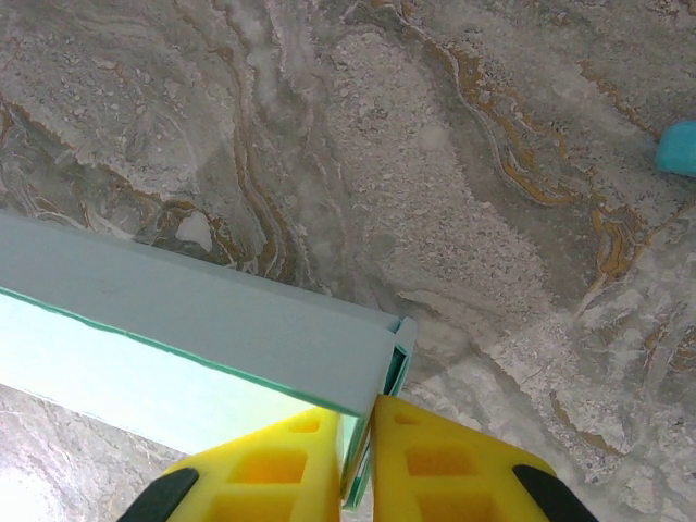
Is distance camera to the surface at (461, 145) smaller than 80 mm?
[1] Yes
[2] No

2

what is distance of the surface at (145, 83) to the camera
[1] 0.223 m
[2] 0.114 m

1

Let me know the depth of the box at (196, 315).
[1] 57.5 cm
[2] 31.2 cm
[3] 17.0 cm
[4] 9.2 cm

4

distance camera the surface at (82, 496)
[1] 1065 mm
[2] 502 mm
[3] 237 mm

3

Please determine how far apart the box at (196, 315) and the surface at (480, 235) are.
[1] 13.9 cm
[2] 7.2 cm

1

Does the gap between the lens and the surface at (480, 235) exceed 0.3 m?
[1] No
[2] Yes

1

